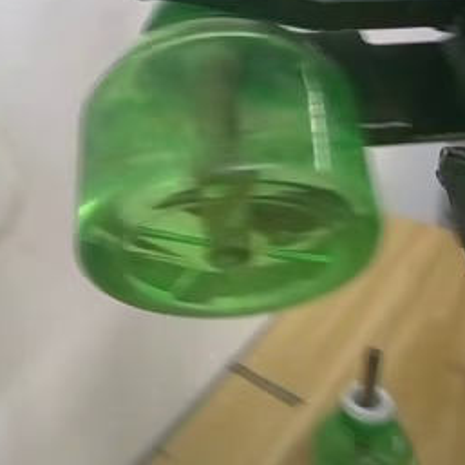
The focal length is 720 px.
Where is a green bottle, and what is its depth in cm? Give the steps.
Position in the image: (362, 453)
Opposite edges: (317, 433), (404, 433)
Apparent size = 404 - 317 = 87 px
True size: about 3.8 cm
Depth = focal length * true size / apparent size = 720 * 3.8 / 87 = 31.4 cm
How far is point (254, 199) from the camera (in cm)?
11.4
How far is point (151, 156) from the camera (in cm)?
11.3
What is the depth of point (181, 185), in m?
0.111
